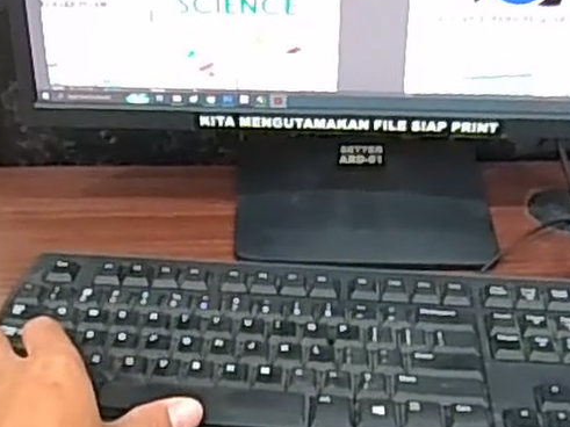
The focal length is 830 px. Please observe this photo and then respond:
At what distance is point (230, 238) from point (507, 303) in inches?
8.08

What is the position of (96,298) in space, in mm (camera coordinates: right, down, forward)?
(-117, 52, 524)

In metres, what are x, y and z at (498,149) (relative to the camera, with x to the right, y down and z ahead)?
(0.193, -0.059, 0.747)

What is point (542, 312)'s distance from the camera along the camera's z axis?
51.1 cm

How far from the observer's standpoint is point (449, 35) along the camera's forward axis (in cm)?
55.8

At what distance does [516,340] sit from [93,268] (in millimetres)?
267

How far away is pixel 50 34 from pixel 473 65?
0.976 ft

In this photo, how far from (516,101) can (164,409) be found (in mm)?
322

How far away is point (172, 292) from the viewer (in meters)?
0.529

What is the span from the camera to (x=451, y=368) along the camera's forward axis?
1.557ft

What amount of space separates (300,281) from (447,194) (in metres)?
0.154

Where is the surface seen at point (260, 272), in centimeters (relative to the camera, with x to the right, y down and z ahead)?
(-1.6, 3.7, 54.4)

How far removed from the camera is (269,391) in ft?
1.511

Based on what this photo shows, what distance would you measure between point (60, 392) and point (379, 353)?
18.5cm

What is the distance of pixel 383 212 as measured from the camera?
0.614 meters

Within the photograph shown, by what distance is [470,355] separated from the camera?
482mm

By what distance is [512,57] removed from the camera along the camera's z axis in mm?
564

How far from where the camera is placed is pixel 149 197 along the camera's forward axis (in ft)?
2.249
